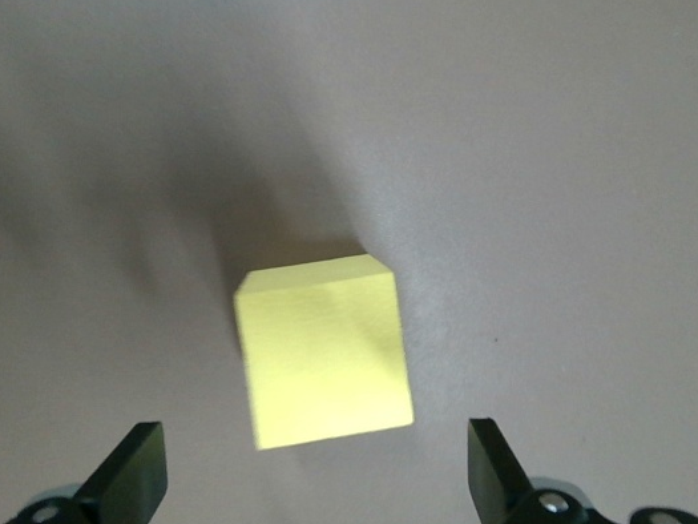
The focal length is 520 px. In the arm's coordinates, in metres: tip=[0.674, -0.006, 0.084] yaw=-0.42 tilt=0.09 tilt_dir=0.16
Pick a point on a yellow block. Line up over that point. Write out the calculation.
Yellow block: pixel (322, 355)
Spot straight below the gripper: (315, 394)
Offset right in the picture ≈ 0.002 m
Offset up in the picture ≈ 0.015 m
Picture right, in the arm's axes = (cos(yaw), sin(yaw)) = (cos(-0.42), sin(-0.42)) = (0.913, -0.408)
Picture up, in the arm's axes = (-sin(yaw), cos(yaw)) = (0.408, 0.913)
Move = offset right × picture right + offset up × picture up = 0.002 × (0.913, -0.408) + 0.015 × (0.408, 0.913) = (0.008, 0.013) m
Goal = tip + move = (0.674, -0.006) + (0.008, 0.013) = (0.682, 0.007) m
Distance to move = √(0.008² + 0.013²) = 0.015 m
Already lined up (within 0.02 m)? 0.015 < 0.02, so yes
